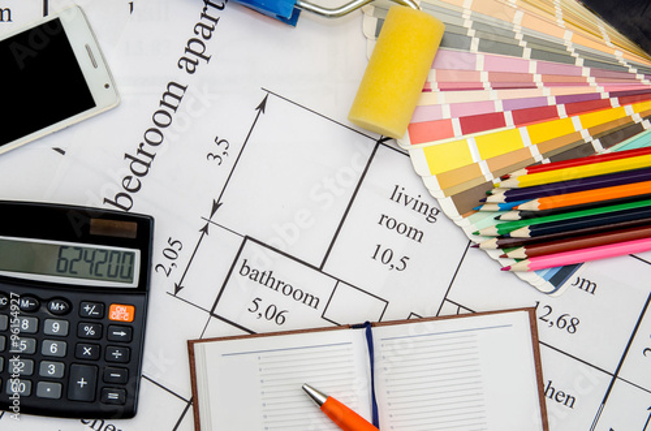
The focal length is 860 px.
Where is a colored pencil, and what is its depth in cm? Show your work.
Location: (499, 206)
Edge pixels: (473, 208), (527, 201)
Apparent size = sqrt((527 - 473)^2 + (208 - 201)^2) = 54 px
Real size: about 3.3 cm
Distance = focal length * real size / apparent size = 860 * 3.3 / 54 = 52.6 cm
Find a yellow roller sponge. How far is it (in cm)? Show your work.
Location: (396, 72)
Edge pixels: (373, 130), (421, 11)
Apparent size = sqrt((421 - 373)^2 + (130 - 11)^2) = 128 px
Real size: about 7.5 cm
Distance = focal length * real size / apparent size = 860 * 7.5 / 128 = 50.4 cm
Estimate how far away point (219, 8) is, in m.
0.530
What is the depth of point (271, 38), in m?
0.530
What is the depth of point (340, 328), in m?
0.507
